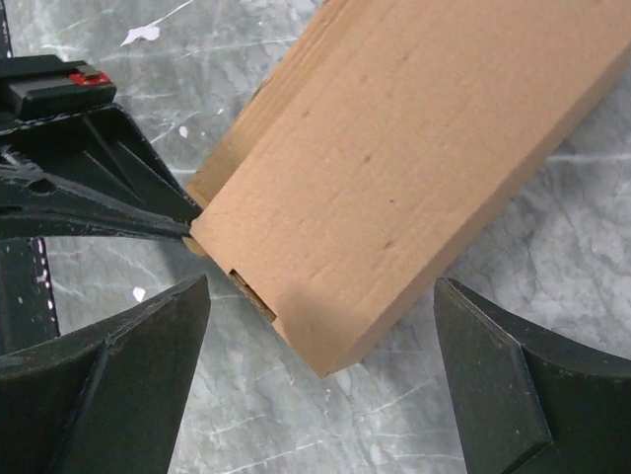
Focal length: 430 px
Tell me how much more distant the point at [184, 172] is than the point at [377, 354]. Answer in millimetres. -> 57
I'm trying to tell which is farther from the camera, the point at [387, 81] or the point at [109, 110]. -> point at [109, 110]
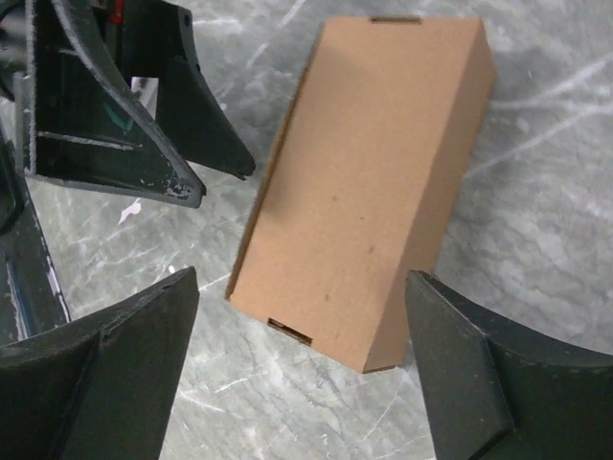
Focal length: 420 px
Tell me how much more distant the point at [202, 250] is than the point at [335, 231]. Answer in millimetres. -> 117
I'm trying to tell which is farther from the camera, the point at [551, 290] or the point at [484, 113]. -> point at [484, 113]
